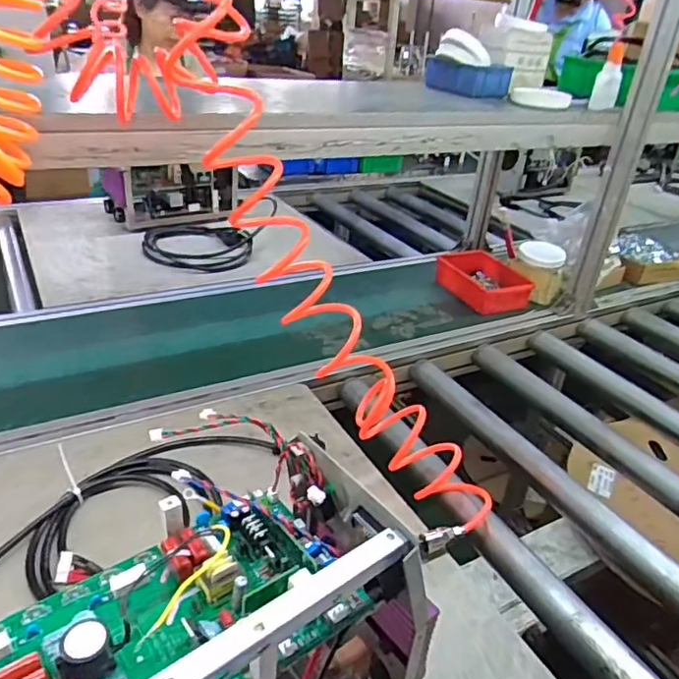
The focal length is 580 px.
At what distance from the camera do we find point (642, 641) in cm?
130.3

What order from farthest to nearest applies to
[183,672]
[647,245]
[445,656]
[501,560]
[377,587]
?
1. [647,245]
2. [501,560]
3. [445,656]
4. [377,587]
5. [183,672]

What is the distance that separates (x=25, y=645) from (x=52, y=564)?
303 mm

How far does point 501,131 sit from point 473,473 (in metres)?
1.101

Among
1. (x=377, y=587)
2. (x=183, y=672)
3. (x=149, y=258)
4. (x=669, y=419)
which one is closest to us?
(x=183, y=672)

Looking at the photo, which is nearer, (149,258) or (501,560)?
(501,560)

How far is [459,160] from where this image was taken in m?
2.437

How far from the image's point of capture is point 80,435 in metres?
0.774

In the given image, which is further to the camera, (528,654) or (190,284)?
(190,284)

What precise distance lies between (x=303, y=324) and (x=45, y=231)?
0.728 m

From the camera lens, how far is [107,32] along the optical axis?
57.7 cm

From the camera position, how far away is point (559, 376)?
51.61 inches

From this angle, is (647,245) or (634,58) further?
(647,245)

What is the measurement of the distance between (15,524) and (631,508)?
0.990m

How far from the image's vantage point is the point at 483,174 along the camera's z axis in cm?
143.1

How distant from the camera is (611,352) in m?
1.210

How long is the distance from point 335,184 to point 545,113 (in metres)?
1.184

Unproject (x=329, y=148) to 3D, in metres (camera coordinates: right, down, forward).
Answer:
(-0.014, -0.268, 0.813)

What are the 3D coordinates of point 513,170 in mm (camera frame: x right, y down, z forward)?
(607, -590, 2014)

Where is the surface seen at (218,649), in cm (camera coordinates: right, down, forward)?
(-6.2, 15.9, 29.6)

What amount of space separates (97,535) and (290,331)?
0.573m

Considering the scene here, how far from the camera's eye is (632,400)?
102.2 cm

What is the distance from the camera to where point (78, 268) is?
1.242 metres
